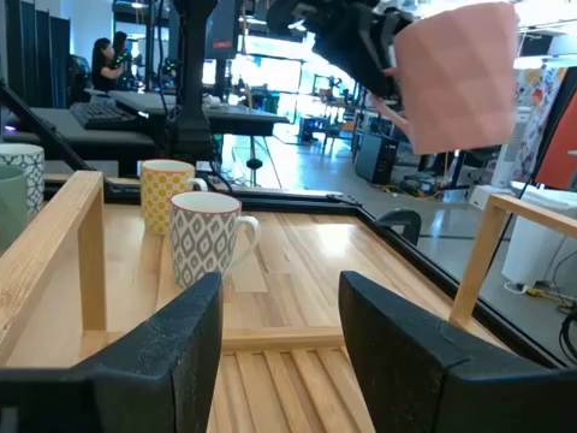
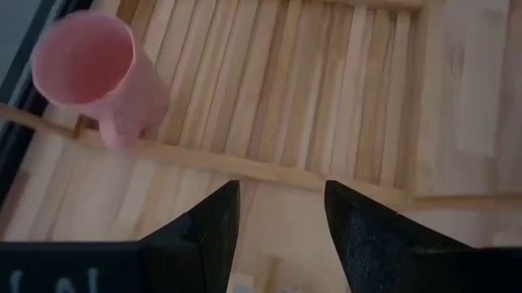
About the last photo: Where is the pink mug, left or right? left
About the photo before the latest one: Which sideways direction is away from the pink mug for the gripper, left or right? left
